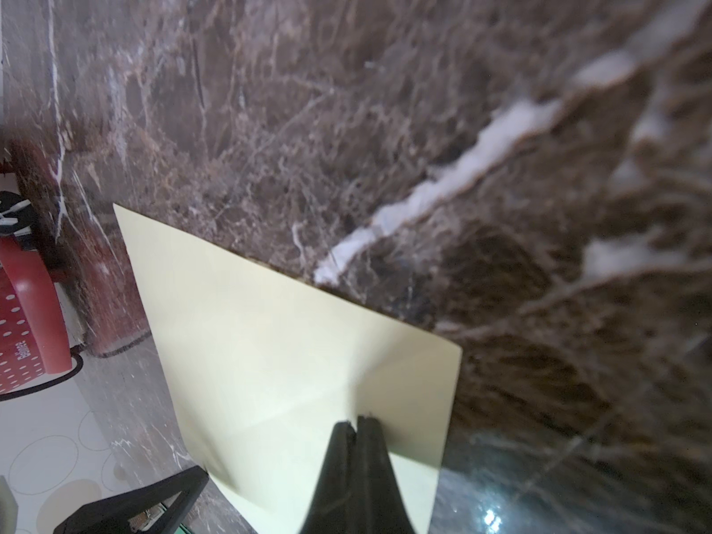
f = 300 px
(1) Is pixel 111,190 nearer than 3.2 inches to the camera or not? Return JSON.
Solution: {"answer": false}
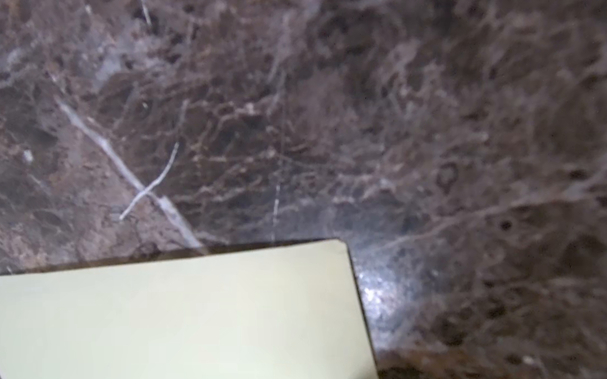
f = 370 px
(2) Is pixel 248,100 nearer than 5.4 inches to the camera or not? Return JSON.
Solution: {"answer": true}
